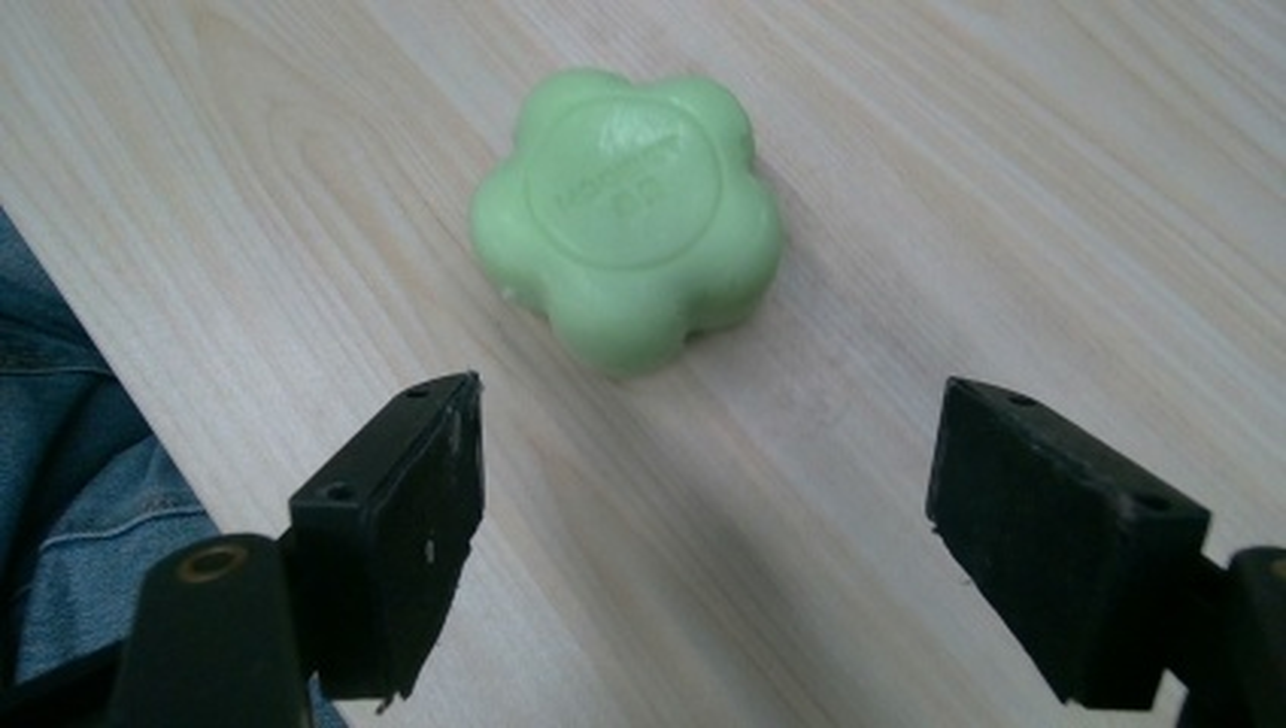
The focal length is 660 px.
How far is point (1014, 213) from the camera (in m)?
0.166
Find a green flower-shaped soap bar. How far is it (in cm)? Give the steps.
Location: (626, 222)
Edges: (490, 278), (750, 148)
Span in pixels = √((750 - 490)² + (278 - 148)²) = 291 px
Real span ≈ 6.0 cm
Depth = focal length × real span / span in pixels = 660 × 6.0 / 291 = 13.6 cm
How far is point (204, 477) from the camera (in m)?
0.154
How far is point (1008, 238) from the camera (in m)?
0.165
